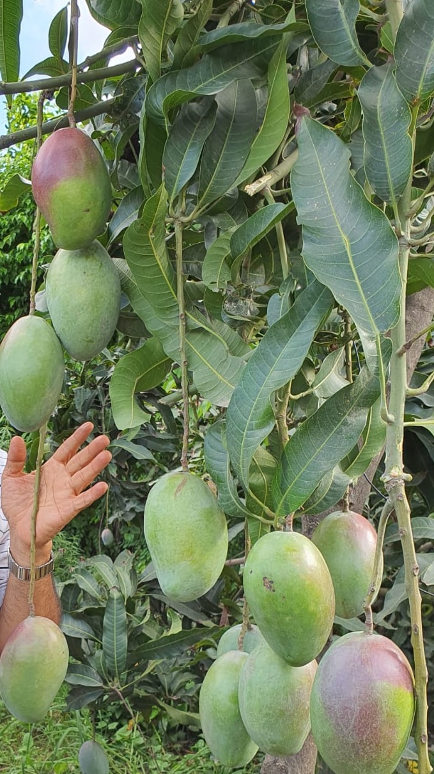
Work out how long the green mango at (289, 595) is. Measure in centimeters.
13.5 cm
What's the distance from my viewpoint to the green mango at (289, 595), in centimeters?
102.5 cm
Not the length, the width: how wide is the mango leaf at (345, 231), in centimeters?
8.6 cm
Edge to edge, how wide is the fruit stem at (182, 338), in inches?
0.2 in
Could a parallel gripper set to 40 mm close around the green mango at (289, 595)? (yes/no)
no
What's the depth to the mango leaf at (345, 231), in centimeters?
103.5 cm
